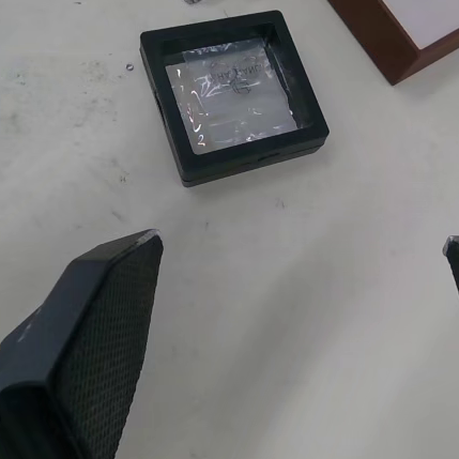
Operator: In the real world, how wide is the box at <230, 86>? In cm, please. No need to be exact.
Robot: 7 cm.
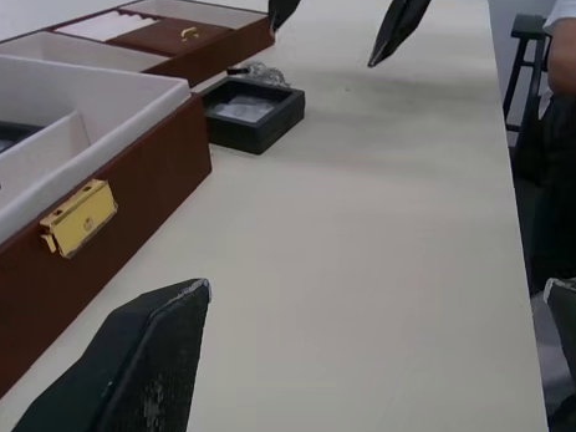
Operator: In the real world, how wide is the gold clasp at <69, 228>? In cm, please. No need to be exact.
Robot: 2 cm.
